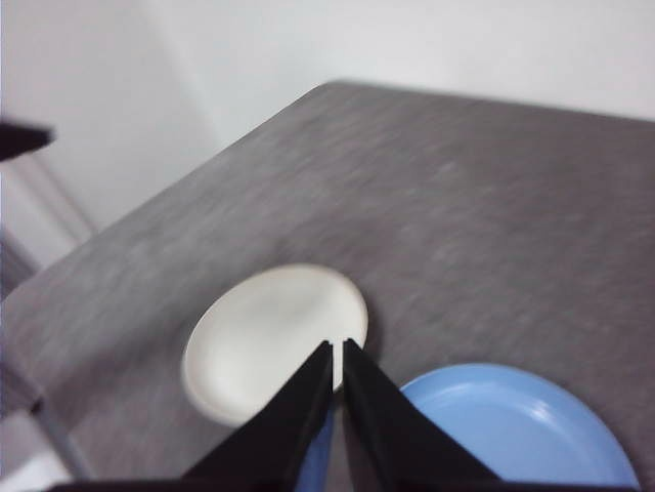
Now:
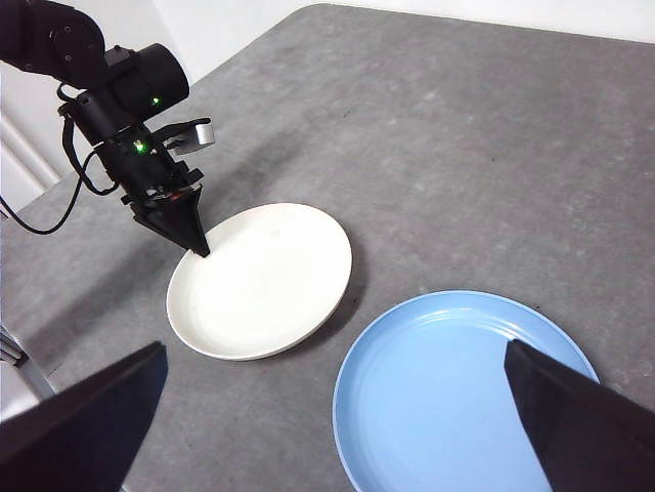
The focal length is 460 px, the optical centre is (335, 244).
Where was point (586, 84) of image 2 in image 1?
[602, 159]
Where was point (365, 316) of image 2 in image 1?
hidden
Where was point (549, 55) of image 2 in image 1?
[563, 131]
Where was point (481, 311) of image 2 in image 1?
[506, 386]
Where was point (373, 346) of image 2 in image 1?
hidden
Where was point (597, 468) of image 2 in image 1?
on the gripper
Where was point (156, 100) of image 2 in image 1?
moved
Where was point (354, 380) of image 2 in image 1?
hidden
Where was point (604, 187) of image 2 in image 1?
[625, 261]
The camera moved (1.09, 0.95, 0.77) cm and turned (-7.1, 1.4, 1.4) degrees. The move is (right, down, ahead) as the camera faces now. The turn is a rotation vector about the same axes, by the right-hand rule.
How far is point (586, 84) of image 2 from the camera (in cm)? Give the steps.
Match in image 1: (602, 159)
Lens distortion: small
With the camera's turn undone = (602, 159) rotated by (7.1, -1.4, -1.4) degrees = (593, 93)
Parallax in y = 93 − 84 = 9 px, too small to triangulate
Estimated depth ≈ 58.0 cm
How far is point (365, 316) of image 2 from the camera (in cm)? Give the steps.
Match in image 1: hidden, so can't triangulate
Estimated depth ≈ 44.1 cm
